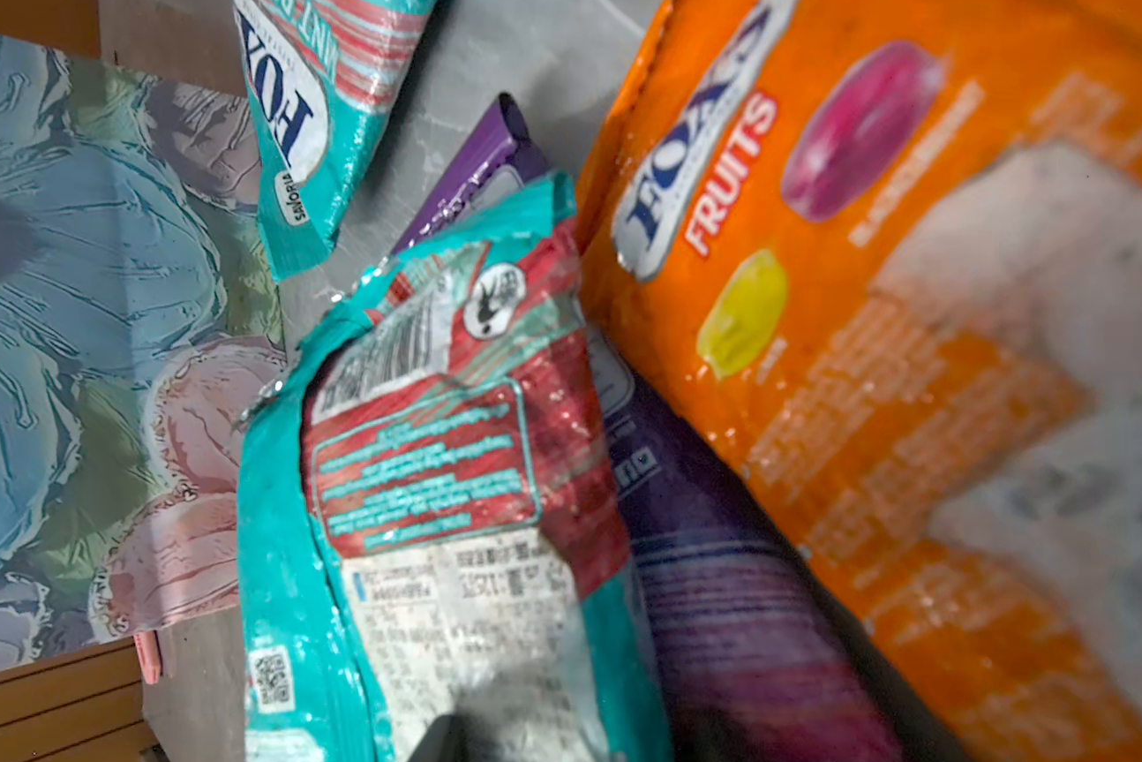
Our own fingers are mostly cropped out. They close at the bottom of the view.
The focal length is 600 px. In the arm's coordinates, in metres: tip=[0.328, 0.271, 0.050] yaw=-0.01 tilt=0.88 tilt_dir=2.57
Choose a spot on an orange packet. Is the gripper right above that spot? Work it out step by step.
Orange packet: pixel (942, 350)
Going straight down, the gripper lands at: (569, 744)
Error right in the image ≈ 0.049 m
Error up in the image ≈ 0.056 m
Image right, in the arm's axes = (cos(yaw), sin(yaw)) = (cos(-0.01), sin(-0.01)) = (1.000, -0.010)
Image up, in the arm's axes = (-sin(yaw), cos(yaw)) = (0.010, 1.000)
Move = error right × image right + error up × image up = 0.049 × (1.000, -0.010) + 0.056 × (0.010, 1.000) = (0.050, 0.056) m
Target = tip + move = (0.328, 0.271) + (0.050, 0.056) = (0.378, 0.327) m
Length of the move = √(0.050² + 0.056²) = 0.075 m
Lined up (within 0.02 m)? 0.075 ≥ 0.02, so no
